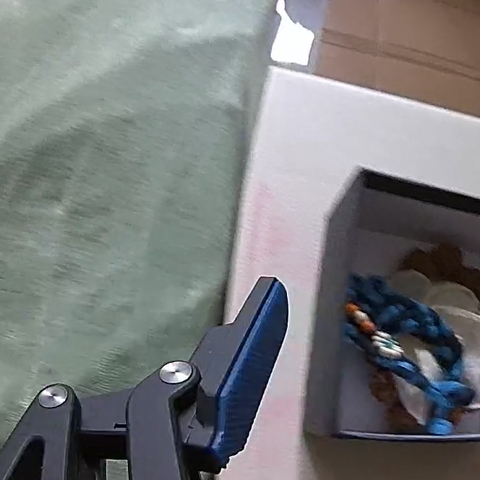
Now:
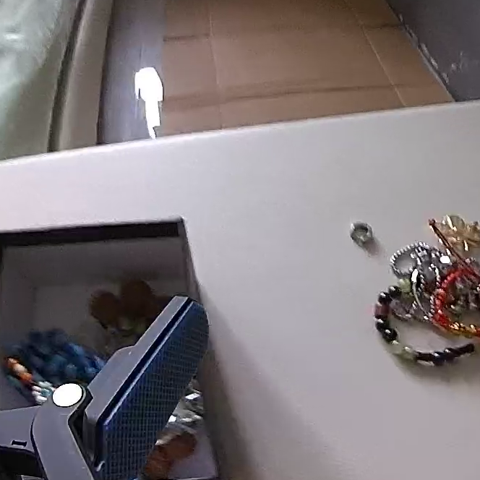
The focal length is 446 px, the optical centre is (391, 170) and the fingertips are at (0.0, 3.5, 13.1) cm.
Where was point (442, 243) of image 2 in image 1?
out of view
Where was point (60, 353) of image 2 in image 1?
[396, 305]
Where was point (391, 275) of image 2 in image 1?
out of view
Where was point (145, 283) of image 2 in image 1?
[460, 251]
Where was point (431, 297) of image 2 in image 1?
out of view
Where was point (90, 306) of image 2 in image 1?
[401, 259]
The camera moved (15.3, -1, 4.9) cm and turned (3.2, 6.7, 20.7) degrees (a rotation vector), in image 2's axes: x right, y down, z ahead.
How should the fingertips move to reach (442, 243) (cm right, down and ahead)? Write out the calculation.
In image 1: out of view, so can't triangulate
Estimated depth ~ 27.2 cm
Right of the camera = (x - centre x) * depth / focal length = (442 - 391) * 27.2 / 446 = 3.1 cm
Down from the camera = (y - centre y) * depth / focal length = (243 - 170) * 27.2 / 446 = 4.5 cm
From the fingertips = (right, down, depth) - fingertips = (3.1, 4.5, 27.2) - (0.0, 3.5, 13.1) = (3.1, 1.0, 14.1) cm
Between the fingers? no
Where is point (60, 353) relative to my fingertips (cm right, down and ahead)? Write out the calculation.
In image 1: (396, 305)
Lens distortion: too large to triangulate
Estimated depth ~ 14.7 cm
Right of the camera ~ -14.9 cm
Down from the camera ~ 8.2 cm
From the fingertips = (right, down, depth) - fingertips = (-14.9, 8.2, 14.7) - (0.0, 3.5, 13.1) = (-14.9, 4.7, 1.6) cm
Between the fingers? no
